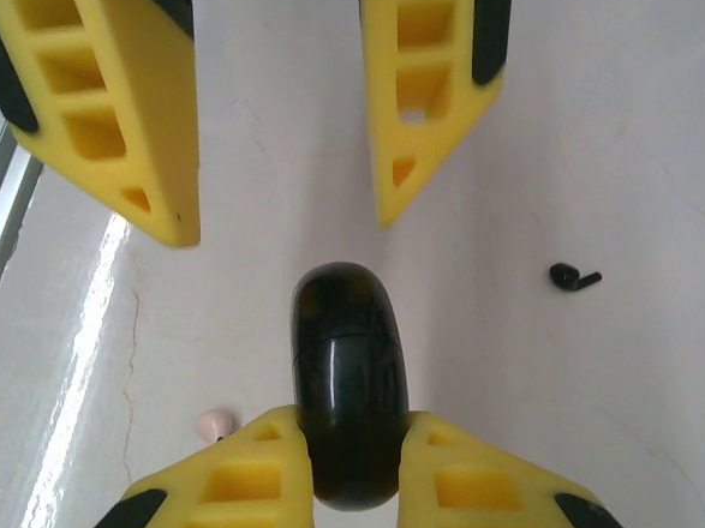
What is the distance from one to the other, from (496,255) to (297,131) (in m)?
0.14

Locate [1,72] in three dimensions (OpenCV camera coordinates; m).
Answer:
(-0.063, -0.034, 0.083)

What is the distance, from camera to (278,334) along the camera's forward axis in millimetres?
240

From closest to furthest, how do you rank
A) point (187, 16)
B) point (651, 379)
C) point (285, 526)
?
1. point (285, 526)
2. point (187, 16)
3. point (651, 379)

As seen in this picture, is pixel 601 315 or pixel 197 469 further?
pixel 601 315

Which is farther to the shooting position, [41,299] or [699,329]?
[699,329]

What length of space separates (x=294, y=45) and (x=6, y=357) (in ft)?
0.77

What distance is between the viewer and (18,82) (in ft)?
0.28

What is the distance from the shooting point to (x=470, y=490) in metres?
0.07

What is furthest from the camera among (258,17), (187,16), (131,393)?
(258,17)

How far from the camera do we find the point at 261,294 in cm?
24.5

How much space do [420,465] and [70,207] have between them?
241mm

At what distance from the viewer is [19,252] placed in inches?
9.11

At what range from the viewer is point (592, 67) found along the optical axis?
33.1cm

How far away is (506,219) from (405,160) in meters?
0.21

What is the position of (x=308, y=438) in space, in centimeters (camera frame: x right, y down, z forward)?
(-0.8, 3.0, 8.1)

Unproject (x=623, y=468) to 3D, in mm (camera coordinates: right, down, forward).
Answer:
(145, 110, 249)

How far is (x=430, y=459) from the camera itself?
0.07 metres

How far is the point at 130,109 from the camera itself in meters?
0.09

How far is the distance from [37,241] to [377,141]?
21.8 cm

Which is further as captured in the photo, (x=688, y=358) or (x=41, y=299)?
(x=688, y=358)

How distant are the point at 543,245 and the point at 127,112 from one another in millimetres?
249

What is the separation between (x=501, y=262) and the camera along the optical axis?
0.27m
